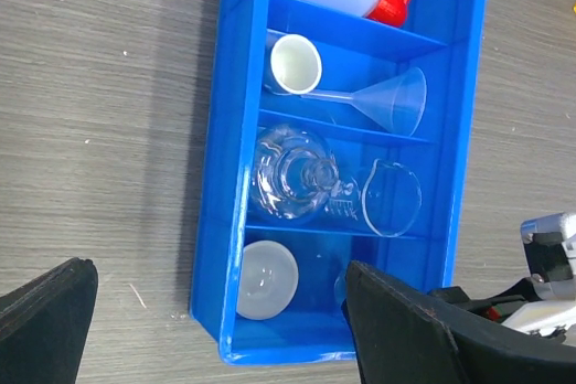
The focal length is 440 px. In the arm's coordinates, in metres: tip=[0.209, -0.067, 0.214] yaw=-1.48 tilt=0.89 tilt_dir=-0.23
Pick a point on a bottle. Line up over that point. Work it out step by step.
Bottle: pixel (296, 173)
Going straight down, the gripper lands at: (127, 226)
Gap right in the picture ≈ 0.112 m
Gap up in the picture ≈ 0.040 m
Picture right, in the arm's axes = (cos(yaw), sin(yaw)) = (cos(-1.48), sin(-1.48)) = (0.091, -0.996)
Picture up, in the arm's axes = (-sin(yaw), cos(yaw)) = (0.996, 0.091)
Move = gap right × picture right + gap up × picture up = 0.112 × (0.091, -0.996) + 0.040 × (0.996, 0.091) = (0.050, -0.108) m
New position = tip + move = (0.209, -0.067) + (0.050, -0.108) = (0.259, -0.175) m
Distance to move = √(0.050² + (-0.108)²) = 0.119 m
Already lined up (within 0.02 m)? 0.119 ≥ 0.02, so no
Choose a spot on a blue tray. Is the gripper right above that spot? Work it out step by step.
Blue tray: pixel (364, 52)
Going straight down, the gripper lands at: (127, 226)
Gap right in the picture ≈ 0.213 m
Gap up in the picture ≈ 0.154 m
Picture right, in the arm's axes = (cos(yaw), sin(yaw)) = (cos(-1.48), sin(-1.48)) = (0.091, -0.996)
Picture up, in the arm's axes = (-sin(yaw), cos(yaw)) = (0.996, 0.091)
Move = gap right × picture right + gap up × picture up = 0.213 × (0.091, -0.996) + 0.154 × (0.996, 0.091) = (0.173, -0.198) m
New position = tip + move = (0.209, -0.067) + (0.173, -0.198) = (0.382, -0.265) m
Distance to move = √(0.173² + (-0.198)²) = 0.263 m
Lined up (within 0.02 m)? 0.263 ≥ 0.02, so no
